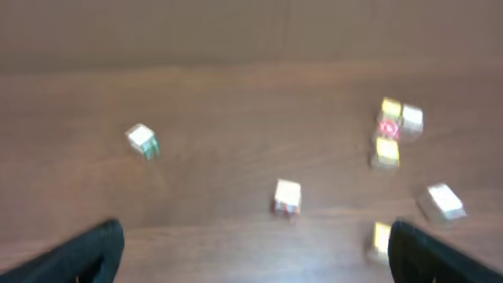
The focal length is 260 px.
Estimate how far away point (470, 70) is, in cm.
58.4
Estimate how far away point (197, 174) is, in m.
0.377
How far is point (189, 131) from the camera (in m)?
0.435
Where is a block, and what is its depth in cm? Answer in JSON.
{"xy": [140, 134], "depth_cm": 38.5}
